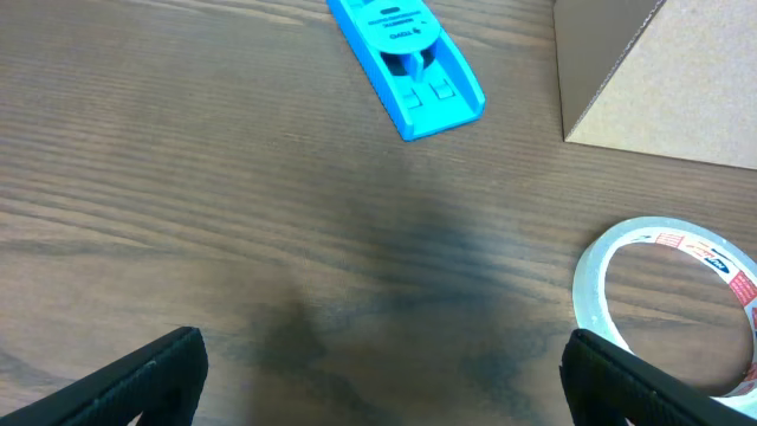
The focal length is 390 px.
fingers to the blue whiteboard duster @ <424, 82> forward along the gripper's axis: 17.8cm
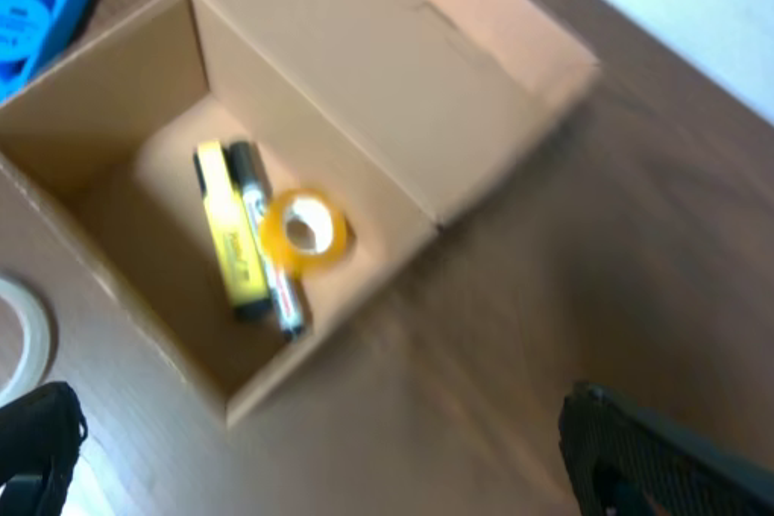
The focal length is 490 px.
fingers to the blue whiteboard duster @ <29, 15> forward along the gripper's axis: 29.8cm
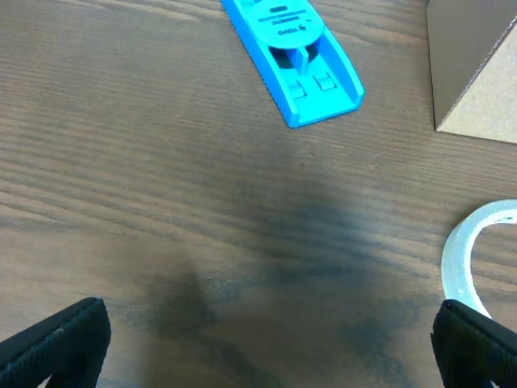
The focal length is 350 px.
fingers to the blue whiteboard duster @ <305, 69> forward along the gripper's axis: 17.8cm
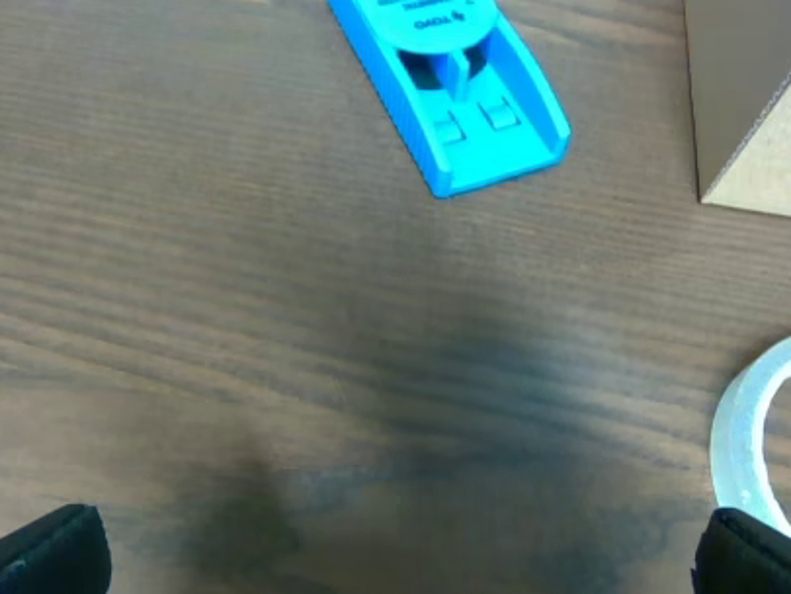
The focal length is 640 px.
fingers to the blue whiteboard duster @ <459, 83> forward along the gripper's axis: 17.7cm
